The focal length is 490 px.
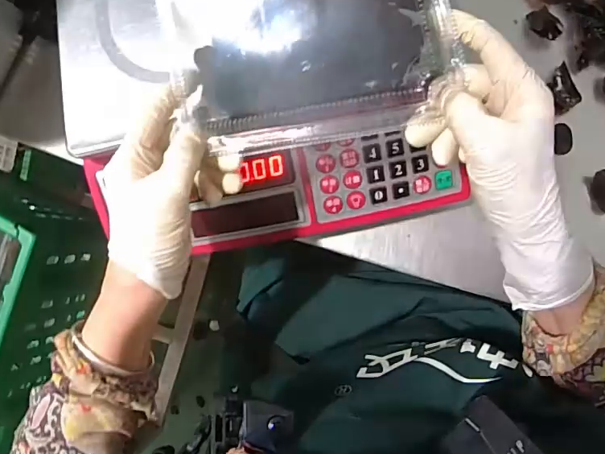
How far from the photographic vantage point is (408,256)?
0.42m

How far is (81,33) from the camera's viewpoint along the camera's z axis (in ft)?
1.10

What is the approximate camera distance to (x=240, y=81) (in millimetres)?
287

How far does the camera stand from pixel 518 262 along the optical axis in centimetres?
25.7

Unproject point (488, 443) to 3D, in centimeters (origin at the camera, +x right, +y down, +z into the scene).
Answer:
(9.2, 10.2, 20.4)

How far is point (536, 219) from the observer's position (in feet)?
0.79

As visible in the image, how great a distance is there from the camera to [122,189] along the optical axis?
0.871 feet

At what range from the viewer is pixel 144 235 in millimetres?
267

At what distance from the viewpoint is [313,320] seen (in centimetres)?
46.2

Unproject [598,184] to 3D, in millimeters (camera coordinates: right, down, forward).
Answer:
(279, -22, 397)

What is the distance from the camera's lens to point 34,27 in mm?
446
